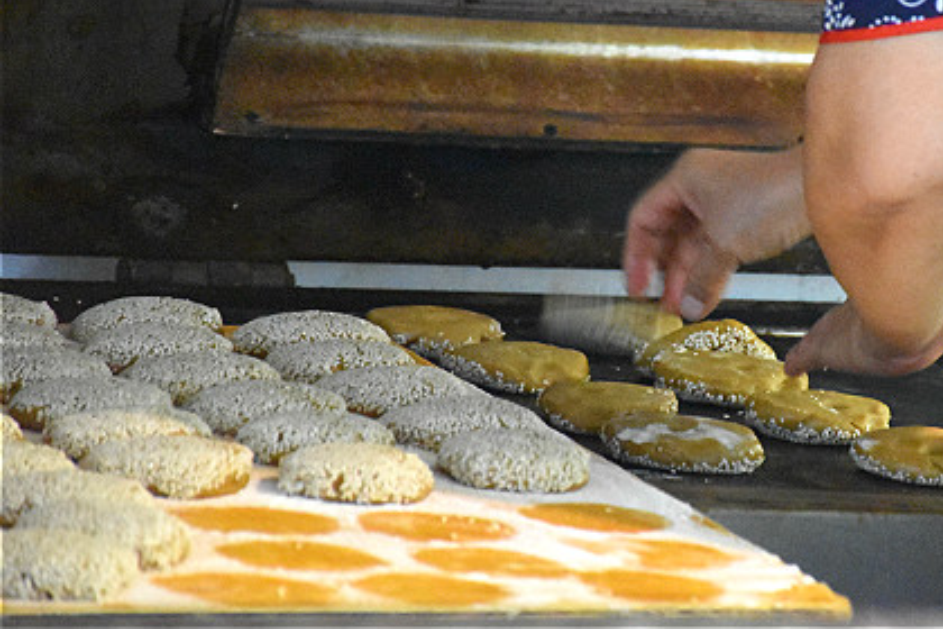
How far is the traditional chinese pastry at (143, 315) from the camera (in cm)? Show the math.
Endpoints: (69, 329), (221, 315)
Real span ≈ 8.6 cm
Apparent span = sqrt((221 - 69)^2 + (329 - 315)^2) = 153 px
Focal length ≈ 8380 px
Depth = focal length * real span / apparent span = 8380 * 8.6 / 153 = 471.0 cm
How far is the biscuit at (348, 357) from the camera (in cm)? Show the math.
Endpoints: (271, 366), (408, 352)
Real span ≈ 7.6 cm
Apparent span = sqrt((408 - 271)^2 + (366 - 352)^2) = 138 px
Depth = focal length * real span / apparent span = 8380 * 7.6 / 138 = 461.5 cm
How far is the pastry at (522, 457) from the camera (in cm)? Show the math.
Endpoints: (436, 462), (589, 462)
Real span ≈ 8.0 cm
Apparent span = 589 - 436 = 153 px
Depth = focal length * real span / apparent span = 8380 * 8.0 / 153 = 438.2 cm
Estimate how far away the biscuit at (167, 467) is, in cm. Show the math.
Endpoints: (80, 465), (253, 465)
Real span ≈ 8.5 cm
Apparent span = 253 - 80 = 173 px
Depth = focal length * real span / apparent span = 8380 * 8.5 / 173 = 411.7 cm
